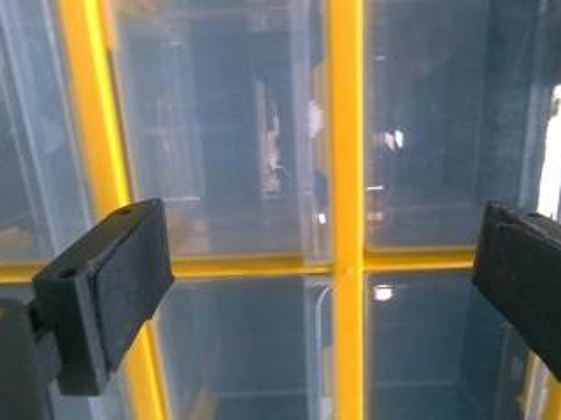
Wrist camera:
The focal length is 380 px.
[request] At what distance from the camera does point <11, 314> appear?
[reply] Roughly 6.4cm
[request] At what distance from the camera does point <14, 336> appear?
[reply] Roughly 5.9cm
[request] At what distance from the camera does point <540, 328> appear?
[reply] Roughly 7.9cm
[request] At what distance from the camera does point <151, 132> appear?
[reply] Roughly 15.1cm
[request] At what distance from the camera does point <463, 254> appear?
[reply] Roughly 15.8cm
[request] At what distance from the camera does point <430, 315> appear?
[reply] Roughly 16.8cm
